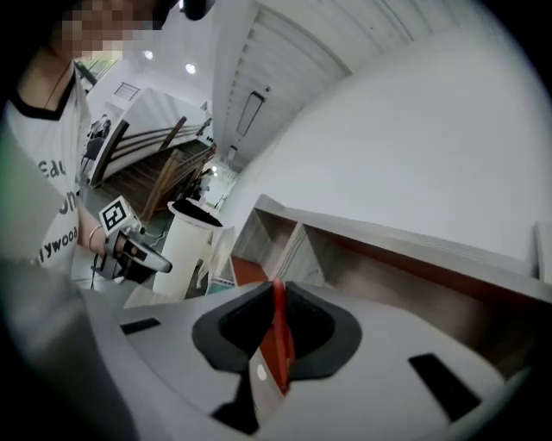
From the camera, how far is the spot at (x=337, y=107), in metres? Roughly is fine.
Roughly 0.63 metres
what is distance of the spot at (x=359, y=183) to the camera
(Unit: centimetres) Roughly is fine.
Roughly 30 centimetres
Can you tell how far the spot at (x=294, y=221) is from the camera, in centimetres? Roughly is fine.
Roughly 24 centimetres
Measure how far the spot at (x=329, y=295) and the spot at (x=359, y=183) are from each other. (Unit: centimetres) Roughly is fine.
Roughly 32 centimetres
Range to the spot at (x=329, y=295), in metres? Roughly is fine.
Roughly 0.08 metres
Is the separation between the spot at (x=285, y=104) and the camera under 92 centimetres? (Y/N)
N
